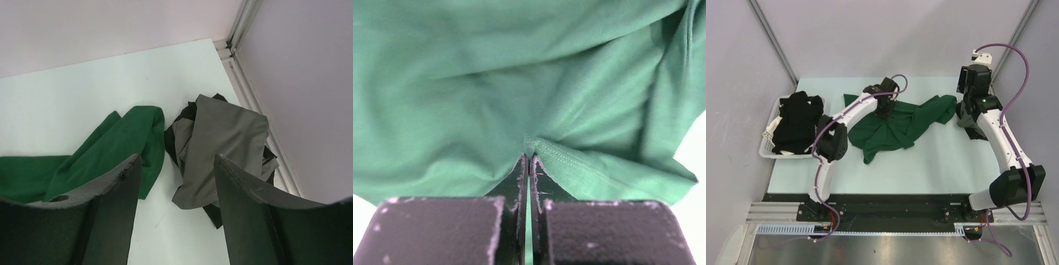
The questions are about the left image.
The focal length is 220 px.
Operator: Is the grey t-shirt at (224, 141) inside 60 cm of the manipulator's finger tips? Return a boolean.
Robot: True
Operator: To get my fingers lined up with the green t-shirt at (129, 141), which way and how far do I move sideways? Report lengths in cm. Just the number. Positive means right.
Robot: -9
Operator: Would the gripper still be short of the green t-shirt at (129, 141) after advancing 7.2 cm in the direction it points? Return a boolean.
Robot: True
